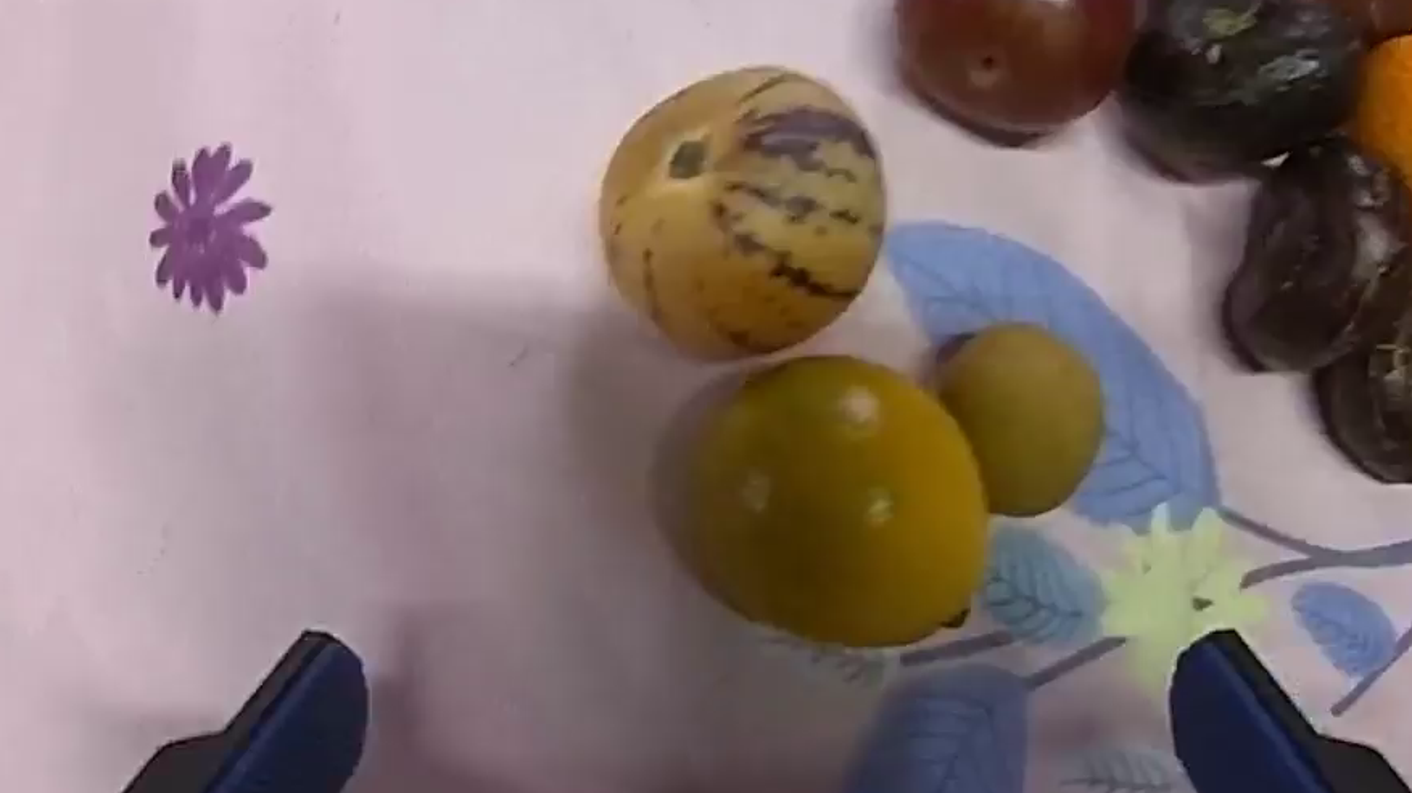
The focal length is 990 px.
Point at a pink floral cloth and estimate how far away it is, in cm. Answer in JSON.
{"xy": [61, 267], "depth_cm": 14.3}
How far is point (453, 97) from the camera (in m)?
0.16
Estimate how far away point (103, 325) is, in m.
0.14
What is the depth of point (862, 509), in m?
0.12
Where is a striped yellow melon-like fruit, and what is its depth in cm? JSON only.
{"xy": [743, 193], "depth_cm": 12.9}
